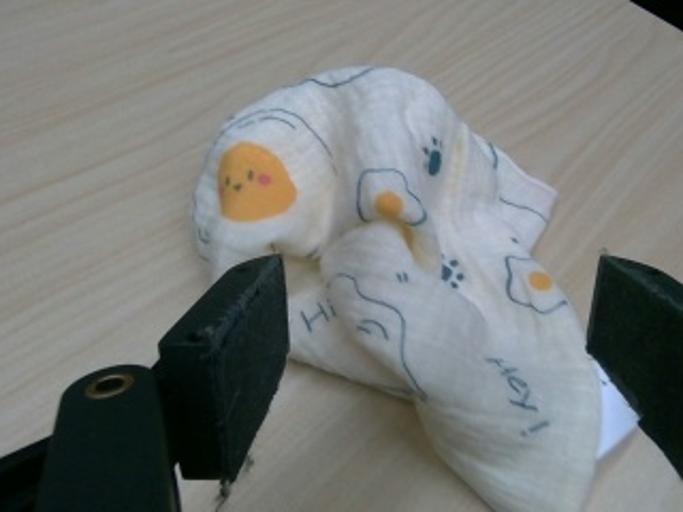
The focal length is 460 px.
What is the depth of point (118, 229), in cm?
19.4
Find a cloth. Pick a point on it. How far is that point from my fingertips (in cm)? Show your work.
Where the fingertips would meet: at (441, 282), depth ≈ 11.2 cm
Cloth: at (353, 182), depth ≈ 16.4 cm
Forward = object depth − fingertip depth = 16.4 − 11.2 = 5.2 cm
Right of the fingertips ≈ -2.6 cm
Down from the fingertips ≈ -3.2 cm
Distance = √(forward² + right² + down²) = √(5.2² + (-2.6)² + (-3.2)²) = 6.6 cm
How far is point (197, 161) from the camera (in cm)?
21.9
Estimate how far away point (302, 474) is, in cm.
15.3
